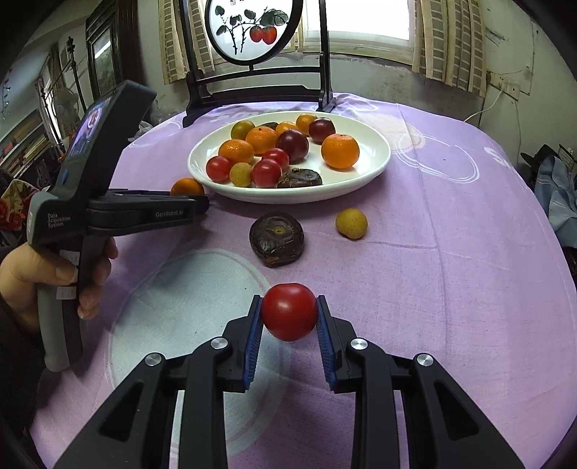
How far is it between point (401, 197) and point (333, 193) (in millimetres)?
89

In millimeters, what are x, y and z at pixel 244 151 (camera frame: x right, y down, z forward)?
(-53, -108, 237)

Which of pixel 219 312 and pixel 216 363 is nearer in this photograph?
pixel 216 363

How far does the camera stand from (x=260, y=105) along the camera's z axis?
46.2cm

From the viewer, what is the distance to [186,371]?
0.211 feet

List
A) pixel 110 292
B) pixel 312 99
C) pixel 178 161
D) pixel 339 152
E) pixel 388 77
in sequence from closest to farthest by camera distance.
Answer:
pixel 110 292, pixel 339 152, pixel 178 161, pixel 312 99, pixel 388 77

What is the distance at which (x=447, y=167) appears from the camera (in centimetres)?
24.6

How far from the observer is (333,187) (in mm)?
175

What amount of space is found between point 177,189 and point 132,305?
0.124m

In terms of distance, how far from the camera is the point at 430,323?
128 mm

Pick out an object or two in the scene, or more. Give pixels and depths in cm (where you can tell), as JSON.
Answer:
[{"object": "white oval plate", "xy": [374, 159]}, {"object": "small yellow fruit", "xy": [352, 222], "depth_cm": 17.5}, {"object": "round painted screen", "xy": [251, 32]}, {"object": "red tomato", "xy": [289, 311], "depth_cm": 10.2}, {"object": "dark brown fruit", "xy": [277, 238], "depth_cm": 16.5}]

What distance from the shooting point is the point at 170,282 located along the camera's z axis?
0.553 ft

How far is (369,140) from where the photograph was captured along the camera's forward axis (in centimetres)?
27.0

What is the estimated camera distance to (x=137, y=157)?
1.157 feet

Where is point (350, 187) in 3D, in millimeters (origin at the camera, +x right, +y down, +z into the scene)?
(52, -50, 184)

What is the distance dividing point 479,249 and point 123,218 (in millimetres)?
290

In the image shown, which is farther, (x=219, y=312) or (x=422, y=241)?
(x=422, y=241)

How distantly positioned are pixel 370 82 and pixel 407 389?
111.4 centimetres
